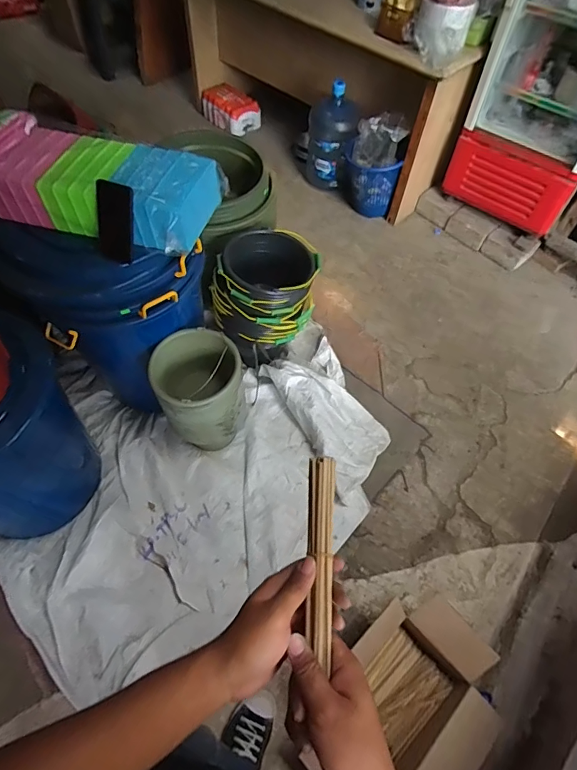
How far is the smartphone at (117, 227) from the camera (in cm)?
93.1
